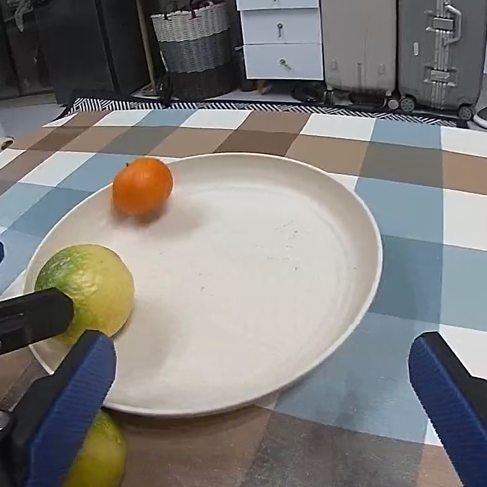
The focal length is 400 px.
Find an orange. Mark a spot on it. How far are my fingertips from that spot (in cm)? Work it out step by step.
Where the fingertips would meet: pixel (266, 343), depth ≈ 12.9 cm
Orange: pixel (143, 185), depth ≈ 24.8 cm
Forward = object depth − fingertip depth = 24.8 − 12.9 = 11.9 cm
Right of the fingertips ≈ -7.7 cm
Down from the fingertips ≈ -6.7 cm
Distance = √(forward² + right² + down²) = √(11.9² + (-7.7)² + (-6.7)²) = 15.7 cm
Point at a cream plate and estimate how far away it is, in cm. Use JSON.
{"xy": [256, 271], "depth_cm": 22.3}
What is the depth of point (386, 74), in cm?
146.3
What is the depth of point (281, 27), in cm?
149.1
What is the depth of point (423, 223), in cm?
24.7
